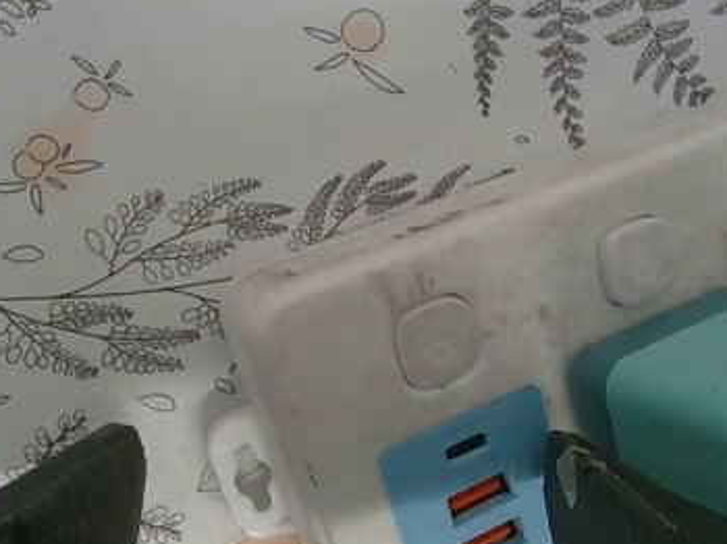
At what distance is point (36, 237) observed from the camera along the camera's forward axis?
0.472 ft

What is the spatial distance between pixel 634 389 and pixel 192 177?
0.285 ft

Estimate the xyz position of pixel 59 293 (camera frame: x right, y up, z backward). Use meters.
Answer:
(-0.056, -0.004, -0.147)

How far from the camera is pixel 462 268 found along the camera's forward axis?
140 millimetres

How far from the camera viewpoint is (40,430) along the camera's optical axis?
148 mm

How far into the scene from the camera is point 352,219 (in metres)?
0.165

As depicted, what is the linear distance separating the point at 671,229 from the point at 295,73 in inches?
3.00

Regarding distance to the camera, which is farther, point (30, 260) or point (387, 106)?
point (387, 106)

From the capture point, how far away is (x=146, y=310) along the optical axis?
0.500 feet

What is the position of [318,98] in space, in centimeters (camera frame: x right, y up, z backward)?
(-0.9, 3.3, -15.9)

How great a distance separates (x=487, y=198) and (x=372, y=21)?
1.60 inches

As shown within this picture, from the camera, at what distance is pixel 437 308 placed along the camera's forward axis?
5.49 inches

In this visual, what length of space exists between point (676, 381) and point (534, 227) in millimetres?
36

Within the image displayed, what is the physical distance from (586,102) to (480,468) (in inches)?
3.30

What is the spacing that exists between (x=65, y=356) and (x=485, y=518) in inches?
3.28

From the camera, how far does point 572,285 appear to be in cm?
14.8

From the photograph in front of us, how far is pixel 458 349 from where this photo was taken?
142 mm

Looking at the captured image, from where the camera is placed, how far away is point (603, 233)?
15.0 cm

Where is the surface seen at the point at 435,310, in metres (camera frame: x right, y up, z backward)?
(0.012, -0.007, -0.139)
